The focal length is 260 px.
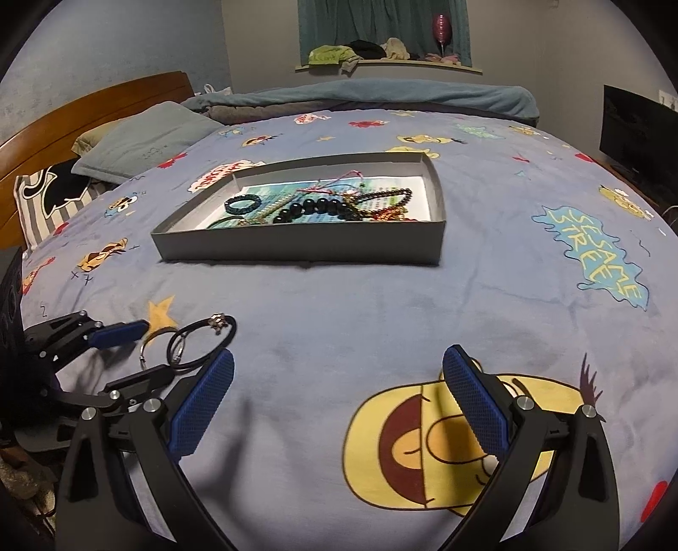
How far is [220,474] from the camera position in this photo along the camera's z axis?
3.87 inches

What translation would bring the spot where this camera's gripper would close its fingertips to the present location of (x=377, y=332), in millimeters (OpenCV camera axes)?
(23, -5, 15)

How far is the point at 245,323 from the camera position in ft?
0.541

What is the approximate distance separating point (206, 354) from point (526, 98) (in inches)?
54.65

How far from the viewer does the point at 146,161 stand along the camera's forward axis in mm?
651

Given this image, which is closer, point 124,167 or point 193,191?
point 193,191

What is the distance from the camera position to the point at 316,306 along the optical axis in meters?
0.166

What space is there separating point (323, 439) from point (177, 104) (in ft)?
5.023

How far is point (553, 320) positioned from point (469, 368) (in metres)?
0.093

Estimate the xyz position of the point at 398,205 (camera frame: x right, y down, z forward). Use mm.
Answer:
(63, -72, 251)

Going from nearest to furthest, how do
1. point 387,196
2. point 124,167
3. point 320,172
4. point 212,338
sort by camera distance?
1. point 212,338
2. point 387,196
3. point 320,172
4. point 124,167

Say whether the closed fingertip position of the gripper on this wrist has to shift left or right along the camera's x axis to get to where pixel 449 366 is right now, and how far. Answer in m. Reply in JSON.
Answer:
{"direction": "right", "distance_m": 0.049}

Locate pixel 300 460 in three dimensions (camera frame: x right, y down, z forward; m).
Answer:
(-0.017, 0.089, 0.103)

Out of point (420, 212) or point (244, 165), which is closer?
point (420, 212)

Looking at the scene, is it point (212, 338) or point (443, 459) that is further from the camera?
point (212, 338)

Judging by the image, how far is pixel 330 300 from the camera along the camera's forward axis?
0.549 ft

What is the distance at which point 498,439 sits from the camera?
0.183 ft

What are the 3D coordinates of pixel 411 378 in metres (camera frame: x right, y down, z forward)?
(0.039, 0.052, 0.124)

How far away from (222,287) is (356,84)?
1.183 meters

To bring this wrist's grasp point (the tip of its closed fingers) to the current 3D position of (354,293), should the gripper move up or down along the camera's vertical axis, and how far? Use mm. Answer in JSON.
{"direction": "up", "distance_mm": 26}

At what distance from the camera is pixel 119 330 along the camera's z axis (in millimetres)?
152

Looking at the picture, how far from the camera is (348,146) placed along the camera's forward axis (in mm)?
495

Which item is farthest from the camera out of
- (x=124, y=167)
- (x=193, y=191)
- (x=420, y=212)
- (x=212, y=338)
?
(x=124, y=167)

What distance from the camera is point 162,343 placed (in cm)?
16.6

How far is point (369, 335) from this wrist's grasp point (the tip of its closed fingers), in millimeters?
24

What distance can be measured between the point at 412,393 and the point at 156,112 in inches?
56.30

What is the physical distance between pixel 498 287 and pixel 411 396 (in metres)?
0.098
